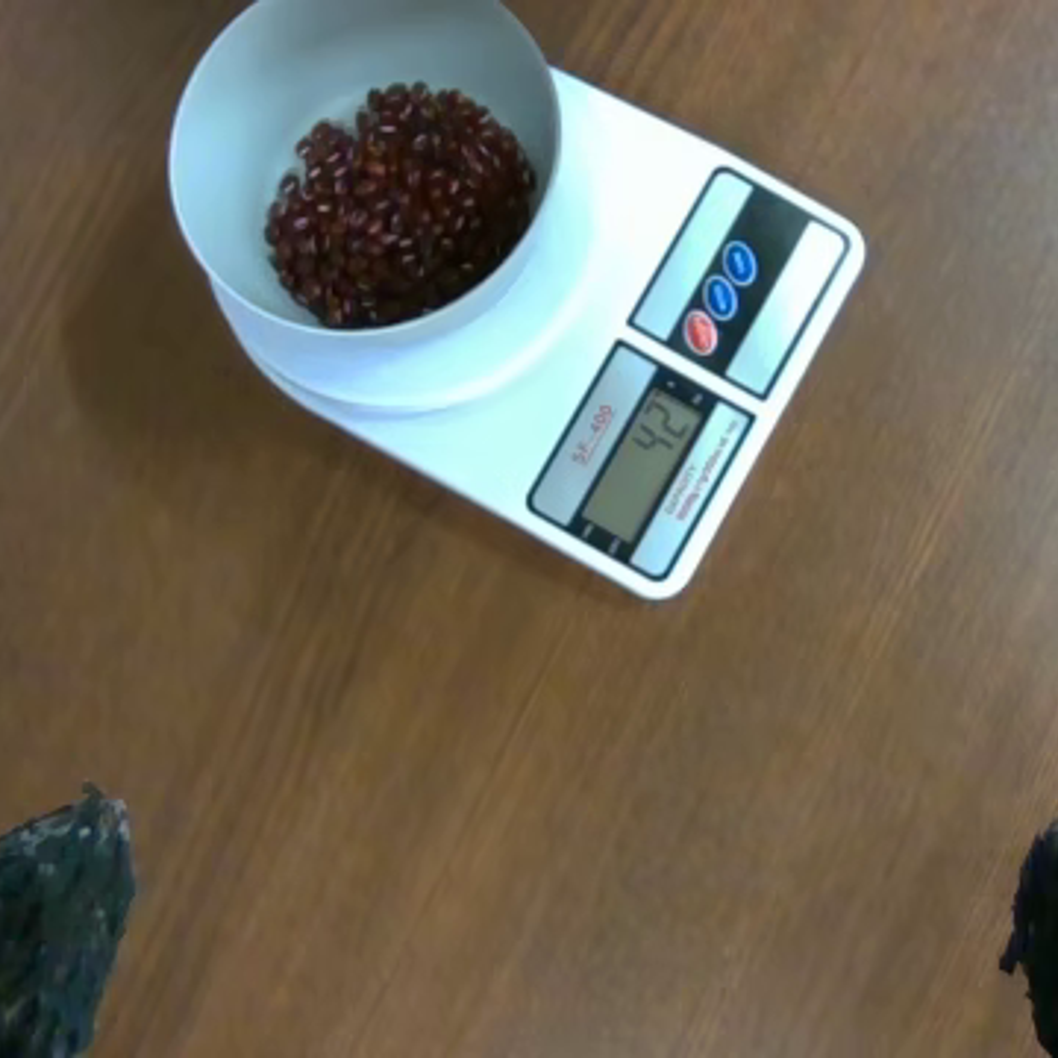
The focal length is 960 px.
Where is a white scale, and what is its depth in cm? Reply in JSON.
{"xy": [662, 318], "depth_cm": 33.7}
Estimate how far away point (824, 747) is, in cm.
33.3
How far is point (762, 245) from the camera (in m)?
0.340
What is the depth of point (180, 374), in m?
0.372
